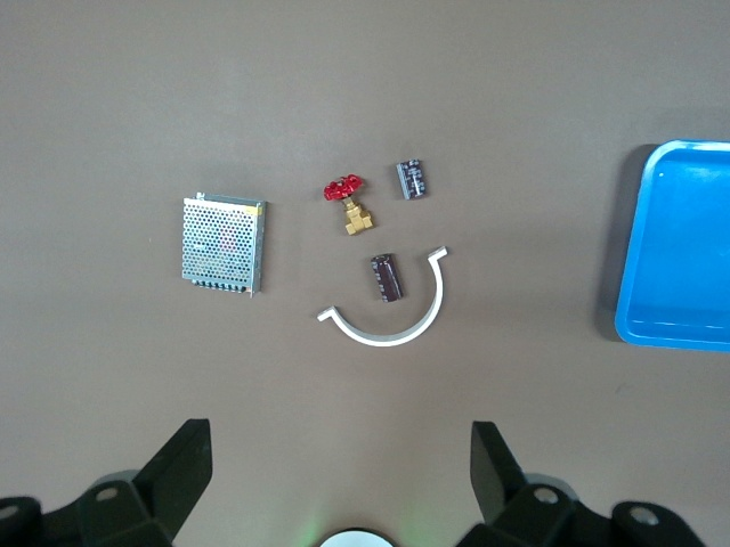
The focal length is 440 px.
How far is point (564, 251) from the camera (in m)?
0.59
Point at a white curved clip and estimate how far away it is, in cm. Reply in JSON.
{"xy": [381, 341], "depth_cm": 62.0}
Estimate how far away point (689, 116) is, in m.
0.55
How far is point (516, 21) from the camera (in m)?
0.54
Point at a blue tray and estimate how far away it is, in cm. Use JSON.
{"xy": [675, 285], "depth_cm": 59.3}
